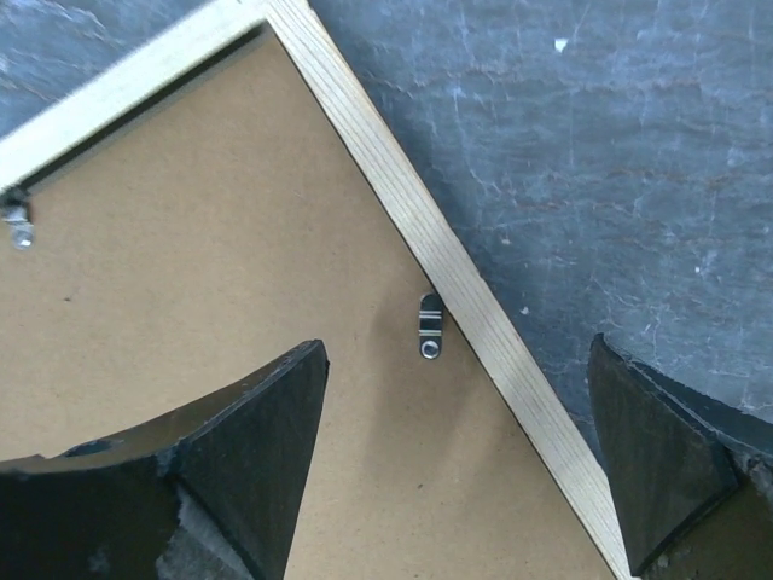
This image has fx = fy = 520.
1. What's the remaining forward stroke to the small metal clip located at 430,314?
3 cm
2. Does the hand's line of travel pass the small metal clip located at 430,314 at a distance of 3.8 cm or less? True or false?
true
